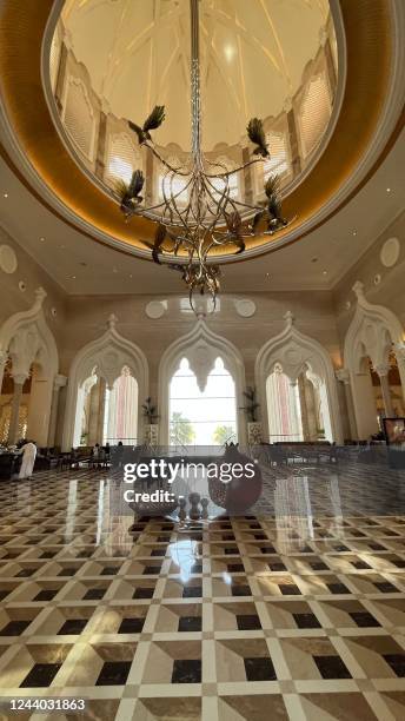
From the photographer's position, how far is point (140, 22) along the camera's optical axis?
29.9 feet

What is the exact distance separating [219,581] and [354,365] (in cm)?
994

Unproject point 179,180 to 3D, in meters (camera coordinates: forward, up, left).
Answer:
(11.06, 6.16, 0.79)

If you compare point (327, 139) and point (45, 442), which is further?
point (45, 442)

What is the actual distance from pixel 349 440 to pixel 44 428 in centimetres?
1023

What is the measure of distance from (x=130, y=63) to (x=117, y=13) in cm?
101

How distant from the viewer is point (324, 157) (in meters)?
7.43

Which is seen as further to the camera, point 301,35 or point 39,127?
point 301,35

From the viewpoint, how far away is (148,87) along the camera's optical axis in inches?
395

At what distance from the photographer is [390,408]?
973cm

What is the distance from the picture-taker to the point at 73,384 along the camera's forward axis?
460 inches

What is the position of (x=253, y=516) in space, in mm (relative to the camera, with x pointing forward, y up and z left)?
(4340, -2101, -690)

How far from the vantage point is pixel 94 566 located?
2.82 m

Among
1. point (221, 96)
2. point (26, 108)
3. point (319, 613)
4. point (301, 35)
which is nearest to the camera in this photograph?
point (319, 613)

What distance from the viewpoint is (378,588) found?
2.35 m

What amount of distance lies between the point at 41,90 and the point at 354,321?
998 cm

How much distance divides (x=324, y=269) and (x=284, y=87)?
5.42 metres

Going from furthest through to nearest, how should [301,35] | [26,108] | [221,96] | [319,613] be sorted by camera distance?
[221,96], [301,35], [26,108], [319,613]

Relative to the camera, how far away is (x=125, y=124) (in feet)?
31.4

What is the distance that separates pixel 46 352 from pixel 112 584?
10075mm

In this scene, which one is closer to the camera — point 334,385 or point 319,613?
point 319,613

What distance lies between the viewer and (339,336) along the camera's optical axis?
11.8 metres

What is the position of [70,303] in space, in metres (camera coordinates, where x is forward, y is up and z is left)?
(12.62, 2.24, 5.19)
